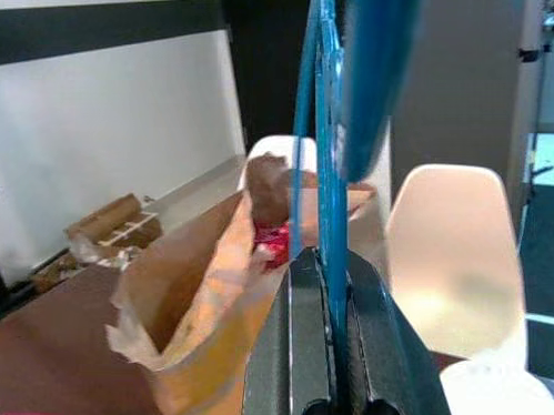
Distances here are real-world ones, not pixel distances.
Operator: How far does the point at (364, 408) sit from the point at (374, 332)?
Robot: About 1.2 centimeters
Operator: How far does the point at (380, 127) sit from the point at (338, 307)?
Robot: About 3.3 centimeters
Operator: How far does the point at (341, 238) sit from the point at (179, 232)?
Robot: About 33.4 centimeters
